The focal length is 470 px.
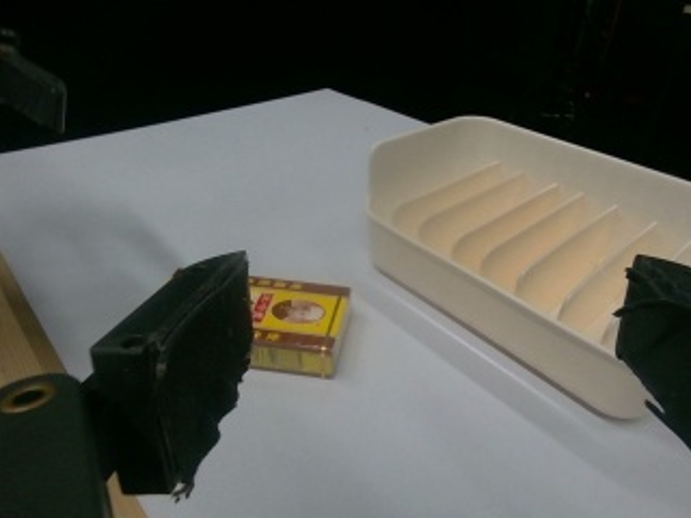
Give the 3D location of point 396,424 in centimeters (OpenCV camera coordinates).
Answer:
(2.8, 8.9, 25.0)

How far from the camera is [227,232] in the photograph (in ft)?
1.358

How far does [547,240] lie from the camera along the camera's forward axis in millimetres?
313

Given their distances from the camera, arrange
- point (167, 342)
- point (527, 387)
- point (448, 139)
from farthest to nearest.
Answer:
point (448, 139), point (527, 387), point (167, 342)

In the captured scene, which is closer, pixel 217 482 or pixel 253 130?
pixel 217 482

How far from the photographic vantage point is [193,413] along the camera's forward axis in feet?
0.243

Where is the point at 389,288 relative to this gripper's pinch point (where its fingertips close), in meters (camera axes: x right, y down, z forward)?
(0.014, 0.015, 0.235)

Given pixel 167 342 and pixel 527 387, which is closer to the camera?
pixel 167 342

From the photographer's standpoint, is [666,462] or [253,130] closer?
[666,462]

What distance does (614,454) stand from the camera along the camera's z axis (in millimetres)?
230

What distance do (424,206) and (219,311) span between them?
0.267 m

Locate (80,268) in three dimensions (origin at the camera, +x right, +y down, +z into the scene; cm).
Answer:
(-19.8, 0.7, 37.0)

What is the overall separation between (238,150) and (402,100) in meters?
1.308

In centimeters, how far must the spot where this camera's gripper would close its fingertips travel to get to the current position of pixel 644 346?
4.8

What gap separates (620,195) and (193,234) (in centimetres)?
33.7

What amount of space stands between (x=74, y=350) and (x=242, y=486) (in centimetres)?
14.8

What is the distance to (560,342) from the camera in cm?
24.2

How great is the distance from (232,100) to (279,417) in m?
1.226

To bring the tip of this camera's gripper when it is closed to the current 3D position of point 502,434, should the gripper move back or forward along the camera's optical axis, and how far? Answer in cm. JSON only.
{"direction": "forward", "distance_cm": 13.2}

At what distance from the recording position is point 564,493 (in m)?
0.216

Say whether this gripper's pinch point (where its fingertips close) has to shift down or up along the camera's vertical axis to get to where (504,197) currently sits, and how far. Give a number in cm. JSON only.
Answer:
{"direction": "up", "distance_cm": 5.4}

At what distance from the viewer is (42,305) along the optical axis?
337 millimetres

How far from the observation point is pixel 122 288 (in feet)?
1.150

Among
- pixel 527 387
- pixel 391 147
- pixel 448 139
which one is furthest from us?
pixel 448 139

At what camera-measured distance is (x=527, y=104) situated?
161.9 cm

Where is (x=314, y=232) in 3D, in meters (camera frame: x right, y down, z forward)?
(-0.026, -0.023, 0.411)

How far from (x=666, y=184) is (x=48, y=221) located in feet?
1.602
